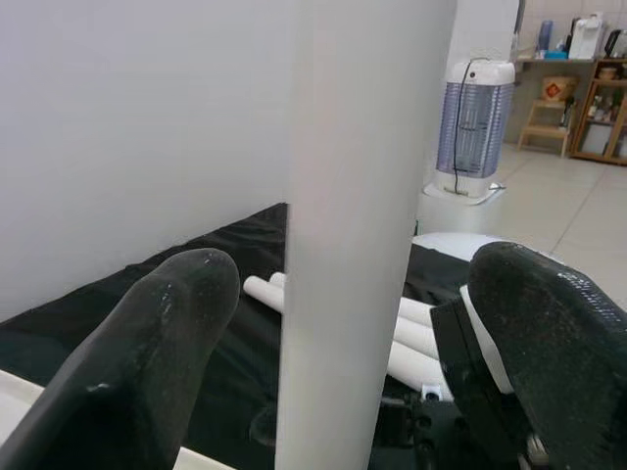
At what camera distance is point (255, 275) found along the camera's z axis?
57.0 centimetres

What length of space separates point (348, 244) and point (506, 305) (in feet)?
0.130

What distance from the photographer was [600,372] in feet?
0.198

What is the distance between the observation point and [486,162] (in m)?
1.074

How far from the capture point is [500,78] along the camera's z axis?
0.985 metres

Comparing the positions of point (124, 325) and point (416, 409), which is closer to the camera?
point (124, 325)

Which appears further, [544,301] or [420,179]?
[420,179]

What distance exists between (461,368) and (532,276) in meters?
0.062

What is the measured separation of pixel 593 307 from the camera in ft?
0.216

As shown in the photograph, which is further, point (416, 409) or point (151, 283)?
point (416, 409)

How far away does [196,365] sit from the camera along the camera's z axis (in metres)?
0.076

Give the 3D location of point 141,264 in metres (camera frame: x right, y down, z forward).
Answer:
(-0.264, 0.047, 0.595)

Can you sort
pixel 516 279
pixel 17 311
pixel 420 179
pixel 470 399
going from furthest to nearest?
pixel 17 311 > pixel 470 399 > pixel 420 179 > pixel 516 279

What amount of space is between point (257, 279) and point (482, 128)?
809mm

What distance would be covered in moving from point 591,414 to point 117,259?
598mm

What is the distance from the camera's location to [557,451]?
7.0 centimetres

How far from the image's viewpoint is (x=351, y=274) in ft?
0.351

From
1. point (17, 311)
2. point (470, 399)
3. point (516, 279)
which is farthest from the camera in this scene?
point (17, 311)

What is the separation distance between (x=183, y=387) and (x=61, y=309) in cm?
53.7

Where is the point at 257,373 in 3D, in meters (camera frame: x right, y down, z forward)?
(-0.059, 0.138, 0.390)

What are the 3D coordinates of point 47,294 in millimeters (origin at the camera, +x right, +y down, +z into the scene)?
(-341, 77, 499)

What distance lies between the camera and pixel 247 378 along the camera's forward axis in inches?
15.19

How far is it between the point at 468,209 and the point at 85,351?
3.731 feet
